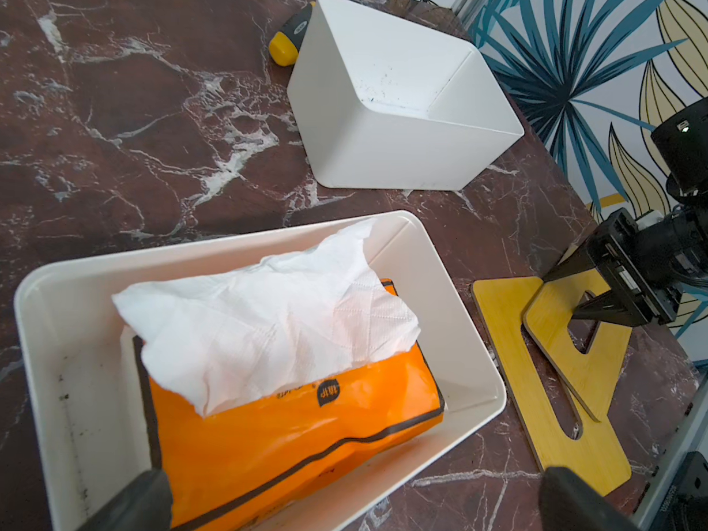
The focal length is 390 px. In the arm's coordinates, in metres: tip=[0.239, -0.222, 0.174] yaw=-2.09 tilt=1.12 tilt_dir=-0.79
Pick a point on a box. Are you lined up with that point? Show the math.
Box: pixel (83, 399)
Where the gripper would land, going straight down: (251, 506)
Error right in the picture ≈ -0.077 m
Error up in the picture ≈ 0.049 m
Picture right, in the arm's axes = (cos(yaw), sin(yaw)) = (cos(-2.09), sin(-2.09)) = (-0.496, -0.868)
Picture up, in the arm's axes = (-sin(yaw), cos(yaw)) = (0.868, -0.496)
Move = error right · picture right + error up · picture up = -0.077 · (-0.496, -0.868) + 0.049 · (0.868, -0.496) = (0.081, 0.043) m
Target = tip + move = (0.239, -0.222) + (0.081, 0.043) = (0.320, -0.179) m
Length of the move = √(0.081² + 0.043²) = 0.092 m
Lined up (within 0.02 m)? 0.092 ≥ 0.02, so no
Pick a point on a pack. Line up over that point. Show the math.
Pack: pixel (281, 447)
Where the gripper would land, going straight down: (251, 506)
Error right in the picture ≈ 0.008 m
Error up in the picture ≈ 0.021 m
Picture right, in the arm's axes = (cos(yaw), sin(yaw)) = (cos(-2.09), sin(-2.09)) = (-0.496, -0.868)
Picture up, in the arm's axes = (-sin(yaw), cos(yaw)) = (0.868, -0.496)
Move = error right · picture right + error up · picture up = 0.008 · (-0.496, -0.868) + 0.021 · (0.868, -0.496) = (0.014, -0.017) m
Target = tip + move = (0.239, -0.222) + (0.014, -0.017) = (0.253, -0.239) m
Length of the move = √(0.014² + (-0.017)²) = 0.022 m
Lined up already (within 0.02 m)? 0.022 ≥ 0.02, so no
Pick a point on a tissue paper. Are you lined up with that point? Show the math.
Tissue paper: pixel (268, 327)
Where the gripper would land, going straight down: (251, 506)
Error right in the picture ≈ -0.006 m, ignoring height (the point only appears right of the landing spot because of the viewpoint)
Error up in the picture ≈ 0.065 m
Picture right, in the arm's axes = (cos(yaw), sin(yaw)) = (cos(-2.09), sin(-2.09)) = (-0.496, -0.868)
Picture up, in the arm's axes = (-sin(yaw), cos(yaw)) = (0.868, -0.496)
Move = error right · picture right + error up · picture up = -0.006 · (-0.496, -0.868) + 0.065 · (0.868, -0.496) = (0.059, -0.027) m
Target = tip + move = (0.239, -0.222) + (0.059, -0.027) = (0.298, -0.249) m
Length of the move = √(0.059² + (-0.027)²) = 0.065 m
Lined up (within 0.02 m)? 0.065 ≥ 0.02, so no
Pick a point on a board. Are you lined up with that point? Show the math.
Board: pixel (575, 375)
Where the gripper would land, going straight down: (251, 506)
Error right in the picture ≈ 0.354 m
Error up in the picture ≈ 0.125 m
Picture right, in the arm's axes = (cos(yaw), sin(yaw)) = (cos(-2.09), sin(-2.09)) = (-0.496, -0.868)
Picture up, in the arm's axes = (-sin(yaw), cos(yaw)) = (0.868, -0.496)
Move = error right · picture right + error up · picture up = 0.354 · (-0.496, -0.868) + 0.125 · (0.868, -0.496) = (-0.067, -0.369) m
Target = tip + move = (0.239, -0.222) + (-0.067, -0.369) = (0.172, -0.591) m
Length of the move = √((-0.067)² + (-0.369)²) = 0.375 m
Lined up (within 0.02 m)? 0.375 ≥ 0.02, so no
